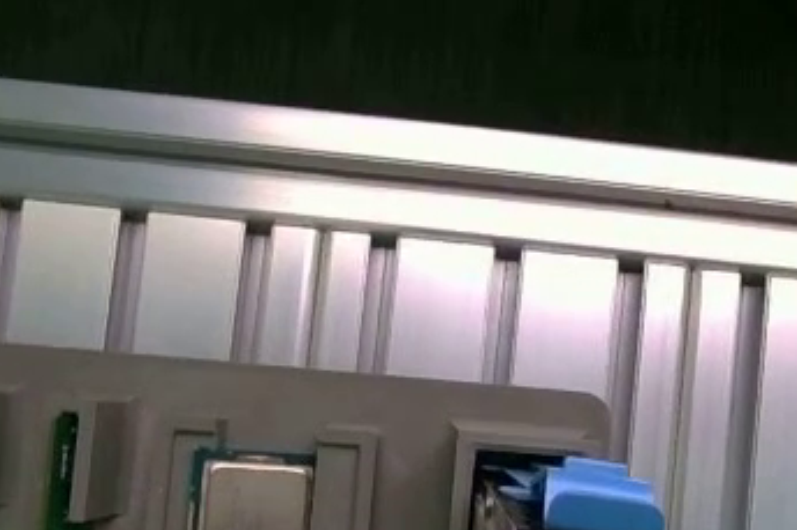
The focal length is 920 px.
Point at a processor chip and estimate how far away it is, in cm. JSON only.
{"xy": [249, 498], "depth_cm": 26.5}
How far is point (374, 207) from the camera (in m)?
0.29
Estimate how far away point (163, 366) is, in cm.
27.5
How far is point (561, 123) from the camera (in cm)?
109.8
